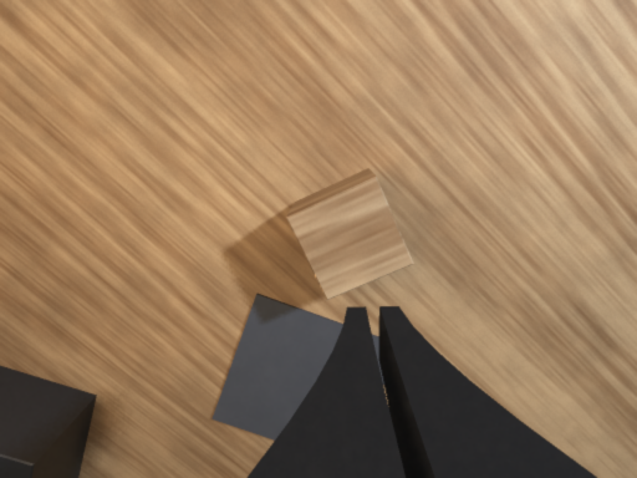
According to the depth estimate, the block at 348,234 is 20.0 cm from the camera.
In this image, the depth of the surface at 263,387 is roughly 27.8 cm.
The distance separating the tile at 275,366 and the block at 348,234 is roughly 12.4 cm.
